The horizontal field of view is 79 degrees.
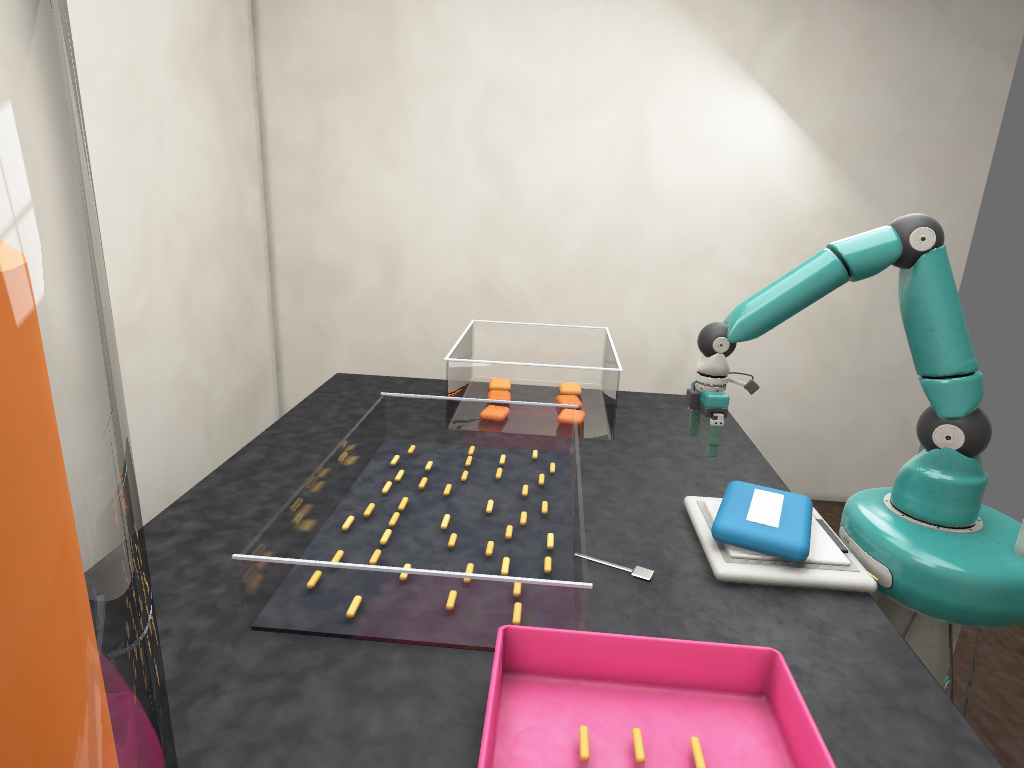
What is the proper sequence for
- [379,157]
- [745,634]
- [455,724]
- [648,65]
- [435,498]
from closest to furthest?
[455,724] → [745,634] → [435,498] → [648,65] → [379,157]

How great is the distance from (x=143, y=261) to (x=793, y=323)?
8.883 feet

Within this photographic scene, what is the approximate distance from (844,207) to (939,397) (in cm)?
189.9

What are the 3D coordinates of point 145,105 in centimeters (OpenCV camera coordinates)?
(-122.2, -92.9, 208.5)

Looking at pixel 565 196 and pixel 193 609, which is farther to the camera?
pixel 565 196

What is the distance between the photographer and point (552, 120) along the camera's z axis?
2768mm

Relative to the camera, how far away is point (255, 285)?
292.9cm

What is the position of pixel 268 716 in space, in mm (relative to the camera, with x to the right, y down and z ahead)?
(-328, 448, 843)

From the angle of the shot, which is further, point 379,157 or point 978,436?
point 379,157

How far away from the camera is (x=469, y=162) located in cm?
284.6

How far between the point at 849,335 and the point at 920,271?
1.952m

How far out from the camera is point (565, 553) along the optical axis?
124.3 cm

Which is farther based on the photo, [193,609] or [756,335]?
[756,335]

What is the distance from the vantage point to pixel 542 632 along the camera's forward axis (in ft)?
2.952

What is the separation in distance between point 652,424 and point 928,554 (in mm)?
932

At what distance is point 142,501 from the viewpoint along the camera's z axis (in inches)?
86.67

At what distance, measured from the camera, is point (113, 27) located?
1917 millimetres

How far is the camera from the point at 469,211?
2.908 metres

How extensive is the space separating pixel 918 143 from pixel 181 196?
3011 millimetres

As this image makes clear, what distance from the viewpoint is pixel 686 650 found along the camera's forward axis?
2.920ft

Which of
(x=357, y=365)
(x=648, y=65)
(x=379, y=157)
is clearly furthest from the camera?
(x=357, y=365)

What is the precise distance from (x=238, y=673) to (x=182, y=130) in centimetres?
209.7

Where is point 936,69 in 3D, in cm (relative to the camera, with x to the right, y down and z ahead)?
(176.5, -130.8, 260.0)
